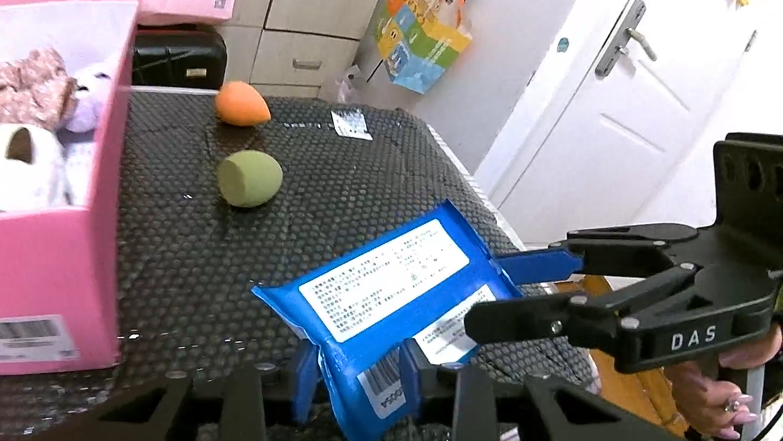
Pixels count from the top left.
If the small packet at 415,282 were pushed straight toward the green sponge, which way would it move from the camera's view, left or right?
left
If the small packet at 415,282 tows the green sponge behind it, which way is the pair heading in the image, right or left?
right
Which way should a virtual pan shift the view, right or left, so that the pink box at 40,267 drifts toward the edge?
right
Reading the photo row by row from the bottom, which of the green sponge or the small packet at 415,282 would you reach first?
the small packet
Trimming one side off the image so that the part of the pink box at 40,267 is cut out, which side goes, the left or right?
left
